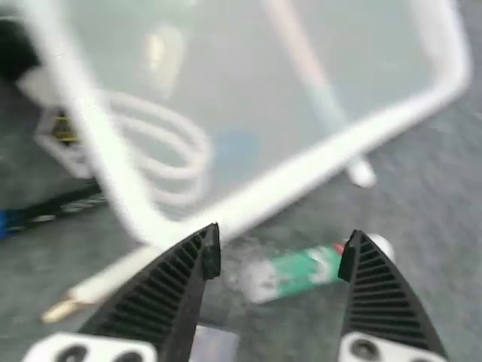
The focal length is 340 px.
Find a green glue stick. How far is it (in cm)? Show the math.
Pixel: (269, 279)
Endpoints: (288, 254), (298, 293)
Size in pixels = √((298 − 288)² + (293 − 254)²) = 40 px
Real size ≈ 2.0 cm
Depth = focal length × real size / size in pixels = 340 × 2.0 / 40 = 17.0 cm
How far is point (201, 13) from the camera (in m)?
0.18
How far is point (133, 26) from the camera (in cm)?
17.1
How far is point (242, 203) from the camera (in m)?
0.18
